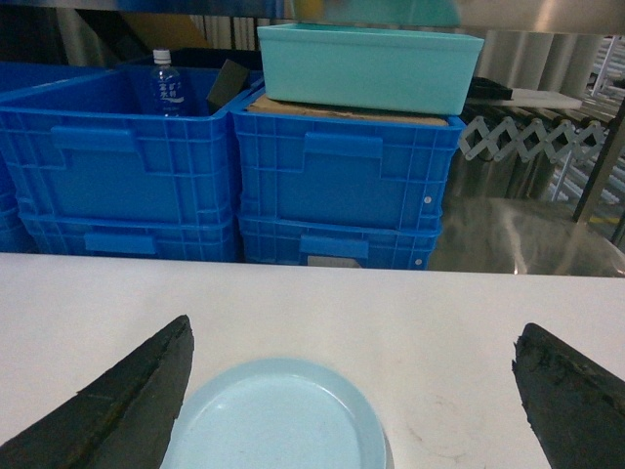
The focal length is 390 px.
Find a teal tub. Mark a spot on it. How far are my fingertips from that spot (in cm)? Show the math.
Where the fingertips would meet: at (352, 331), depth ≈ 10.1 cm
Teal tub: at (370, 63), depth ≈ 54.9 cm
Forward = object depth − fingertip depth = 54.9 − 10.1 = 44.8 cm
Right of the fingertips ≈ 6.6 cm
Down from the fingertips ≈ -27.6 cm
Total distance = √(forward² + right² + down²) = √(44.8² + 6.6² + (-27.6)²) = 53.0 cm
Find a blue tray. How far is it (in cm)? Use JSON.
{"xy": [275, 423], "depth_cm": 35.6}
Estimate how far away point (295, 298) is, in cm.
51.9
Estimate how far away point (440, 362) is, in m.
0.43
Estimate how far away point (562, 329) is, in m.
0.49
